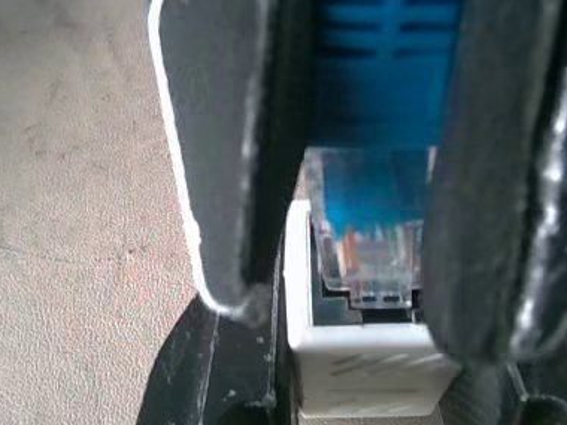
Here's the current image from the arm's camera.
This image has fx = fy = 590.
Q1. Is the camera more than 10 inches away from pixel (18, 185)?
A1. No

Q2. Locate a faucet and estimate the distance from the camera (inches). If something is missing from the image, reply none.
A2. none

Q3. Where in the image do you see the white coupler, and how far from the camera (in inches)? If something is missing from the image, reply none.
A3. (367, 349), 3 inches

